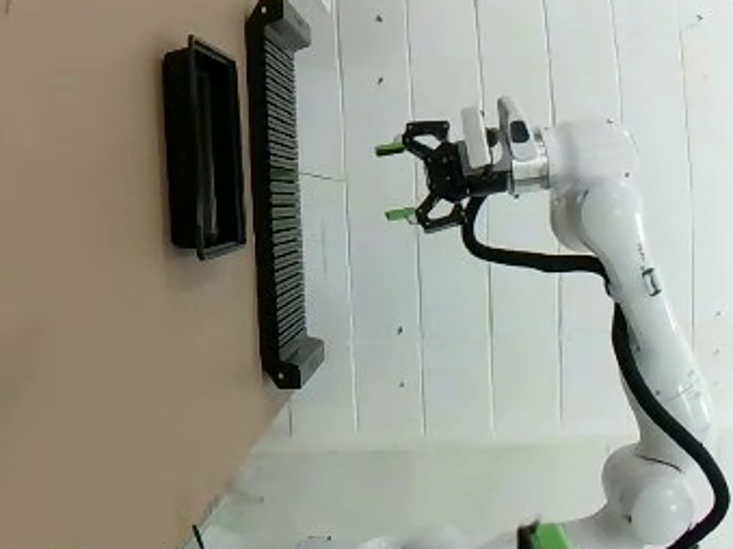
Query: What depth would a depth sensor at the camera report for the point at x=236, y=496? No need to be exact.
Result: roughly 2.2 m
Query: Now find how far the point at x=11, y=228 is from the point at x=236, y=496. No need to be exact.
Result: roughly 1.9 m
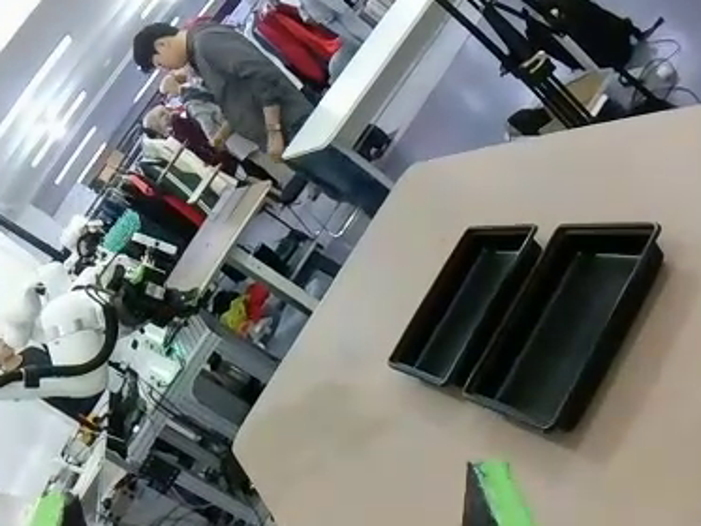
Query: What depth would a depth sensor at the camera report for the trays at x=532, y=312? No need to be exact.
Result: roughly 0.6 m
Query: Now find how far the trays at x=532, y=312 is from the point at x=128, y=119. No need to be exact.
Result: roughly 7.2 m
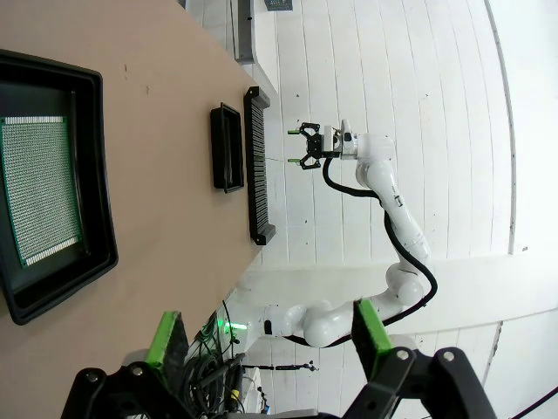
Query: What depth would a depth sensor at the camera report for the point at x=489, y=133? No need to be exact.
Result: roughly 1.8 m
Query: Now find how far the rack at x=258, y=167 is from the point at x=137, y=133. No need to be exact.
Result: roughly 0.6 m
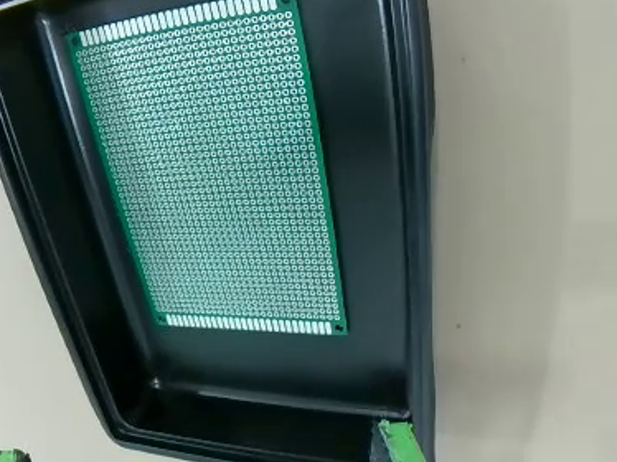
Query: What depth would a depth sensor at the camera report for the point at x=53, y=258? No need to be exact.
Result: roughly 0.2 m
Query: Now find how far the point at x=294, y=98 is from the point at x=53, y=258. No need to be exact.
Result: roughly 0.1 m
